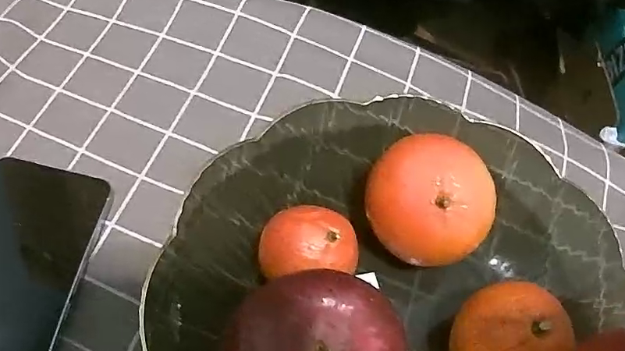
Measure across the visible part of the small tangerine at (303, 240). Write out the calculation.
Physical span: about 4.4 cm
Opposite edges: (258, 243), (357, 237)
Apparent span = sqrt((357 - 258)^2 + (243 - 237)^2) = 99 px
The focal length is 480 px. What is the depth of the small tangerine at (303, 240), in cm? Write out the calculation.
Depth = focal length * physical span / apparent span = 480 * 4.4 / 99 = 21.3 cm
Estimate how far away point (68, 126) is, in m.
0.259
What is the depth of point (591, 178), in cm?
27.6
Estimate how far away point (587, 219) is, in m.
0.220
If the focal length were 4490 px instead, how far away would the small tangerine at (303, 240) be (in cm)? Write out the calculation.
Depth = focal length * physical span / apparent span = 4490 * 4.4 / 99 = 199.6 cm
